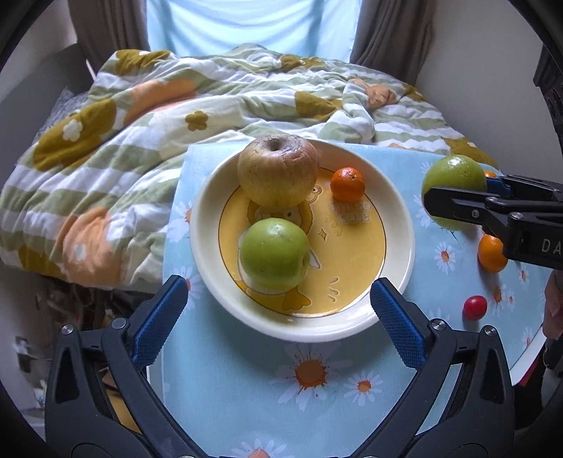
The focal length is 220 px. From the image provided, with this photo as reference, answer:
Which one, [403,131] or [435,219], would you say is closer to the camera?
[435,219]

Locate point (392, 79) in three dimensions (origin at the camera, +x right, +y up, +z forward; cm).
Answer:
(61.9, 74.8, 91.1)

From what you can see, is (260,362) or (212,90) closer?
(260,362)

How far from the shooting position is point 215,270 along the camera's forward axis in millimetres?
159

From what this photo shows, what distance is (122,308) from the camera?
0.520 meters

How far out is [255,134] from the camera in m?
0.546

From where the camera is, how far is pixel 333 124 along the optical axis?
1.597 feet

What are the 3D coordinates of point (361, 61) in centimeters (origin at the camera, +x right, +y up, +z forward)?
(52.3, 98.9, 107.3)

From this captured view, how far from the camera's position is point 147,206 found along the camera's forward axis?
1.261ft

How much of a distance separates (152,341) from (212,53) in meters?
1.503

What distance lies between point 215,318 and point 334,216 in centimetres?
14.8

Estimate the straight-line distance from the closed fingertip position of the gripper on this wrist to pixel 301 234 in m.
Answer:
0.032

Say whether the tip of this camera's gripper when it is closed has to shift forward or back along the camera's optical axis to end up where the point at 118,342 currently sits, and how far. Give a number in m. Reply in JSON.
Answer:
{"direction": "back", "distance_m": 0.081}

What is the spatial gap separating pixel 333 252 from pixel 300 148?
9.6 cm

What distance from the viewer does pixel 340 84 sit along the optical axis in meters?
0.746

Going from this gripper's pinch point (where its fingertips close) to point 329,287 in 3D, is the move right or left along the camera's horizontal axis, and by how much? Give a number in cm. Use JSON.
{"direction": "right", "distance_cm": 4.2}

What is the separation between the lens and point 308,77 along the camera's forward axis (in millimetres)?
802

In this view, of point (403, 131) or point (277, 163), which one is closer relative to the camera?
point (277, 163)

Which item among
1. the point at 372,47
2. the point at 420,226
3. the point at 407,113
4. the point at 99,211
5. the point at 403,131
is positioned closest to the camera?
the point at 420,226

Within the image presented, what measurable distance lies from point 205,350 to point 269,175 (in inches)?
5.90

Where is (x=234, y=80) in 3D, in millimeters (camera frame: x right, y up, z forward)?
(-169, 496, 676)

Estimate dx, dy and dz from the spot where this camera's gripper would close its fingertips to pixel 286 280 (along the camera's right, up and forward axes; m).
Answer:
(0.005, -0.009, 0.011)

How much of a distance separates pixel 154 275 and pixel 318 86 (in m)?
0.845

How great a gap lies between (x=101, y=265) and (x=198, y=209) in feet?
1.292

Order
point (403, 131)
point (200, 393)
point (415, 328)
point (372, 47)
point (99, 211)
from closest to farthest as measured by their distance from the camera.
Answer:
point (415, 328)
point (200, 393)
point (99, 211)
point (403, 131)
point (372, 47)

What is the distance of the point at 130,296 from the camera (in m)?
0.537

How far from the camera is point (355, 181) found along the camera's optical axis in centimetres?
20.1
